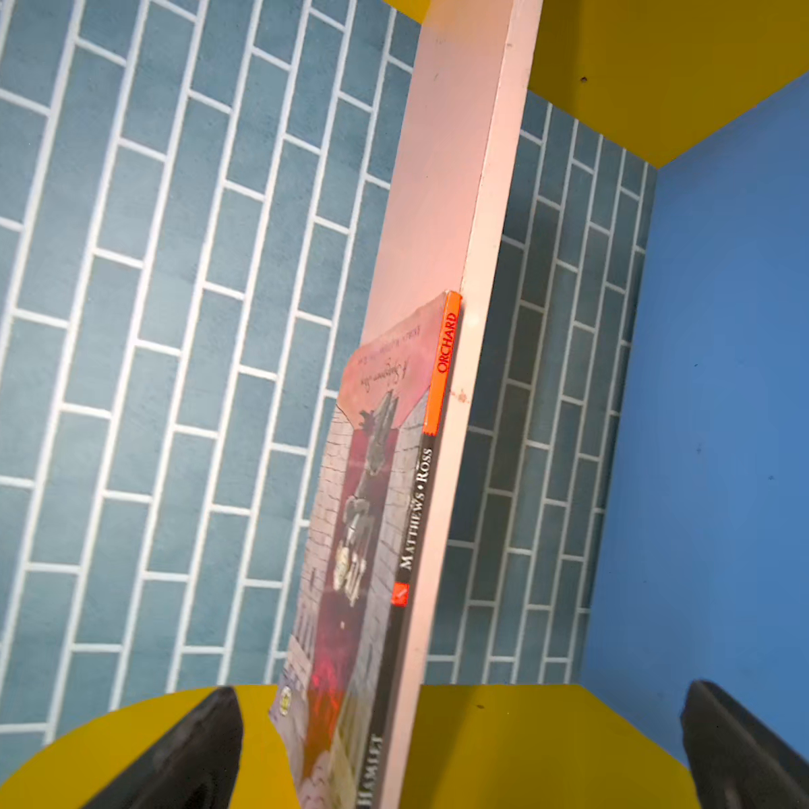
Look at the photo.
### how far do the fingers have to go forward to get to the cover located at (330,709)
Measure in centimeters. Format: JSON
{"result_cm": 4.8}

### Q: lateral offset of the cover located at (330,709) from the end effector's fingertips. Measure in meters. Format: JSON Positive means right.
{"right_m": -0.050}

